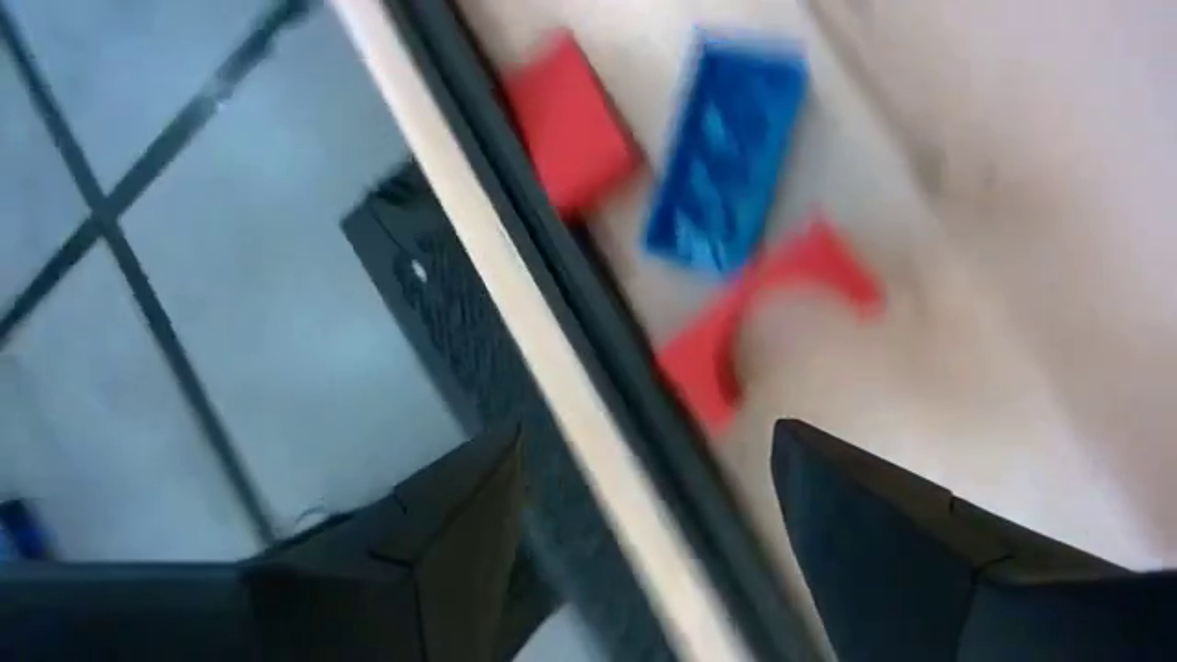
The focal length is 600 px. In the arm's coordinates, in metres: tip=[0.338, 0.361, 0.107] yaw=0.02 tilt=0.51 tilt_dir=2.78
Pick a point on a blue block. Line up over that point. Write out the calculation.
Blue block: pixel (745, 98)
Going straight down, the gripper lands at: (760, 351)
Error right in the picture: about -0.003 m
Error up in the picture: about 0.075 m
Picture right, in the arm's axes = (cos(yaw), sin(yaw)) = (cos(0.02), sin(0.02)) = (1.000, 0.020)
Picture up, in the arm's axes = (-sin(yaw), cos(yaw)) = (-0.020, 1.000)
Move = error right * picture right + error up * picture up = -0.003 * (1.000, 0.020) + 0.075 * (-0.020, 1.000) = (-0.005, 0.075) m
Target = tip + move = (0.338, 0.361) + (-0.005, 0.075) = (0.333, 0.436) m
Length of the move = sqrt((-0.005)^2 + 0.075^2) = 0.075 m
Lined up before the move (within 0.02 m)? 0.075 >= 0.02, so no
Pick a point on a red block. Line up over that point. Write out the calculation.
Red block: pixel (578, 144)
Going straight down, the gripper lands at: (760, 351)
Error right in the picture: about -0.055 m
Error up in the picture: about 0.065 m
Picture right, in the arm's axes = (cos(yaw), sin(yaw)) = (cos(0.02), sin(0.02)) = (1.000, 0.020)
Picture up, in the arm's axes = (-sin(yaw), cos(yaw)) = (-0.020, 1.000)
Move = error right * picture right + error up * picture up = -0.055 * (1.000, 0.020) + 0.065 * (-0.020, 1.000) = (-0.056, 0.064) m
Target = tip + move = (0.338, 0.361) + (-0.056, 0.064) = (0.282, 0.425) m
Length of the move = sqrt((-0.056)^2 + 0.064^2) = 0.085 m
Lined up before the move (within 0.02 m)? 0.085 >= 0.02, so no
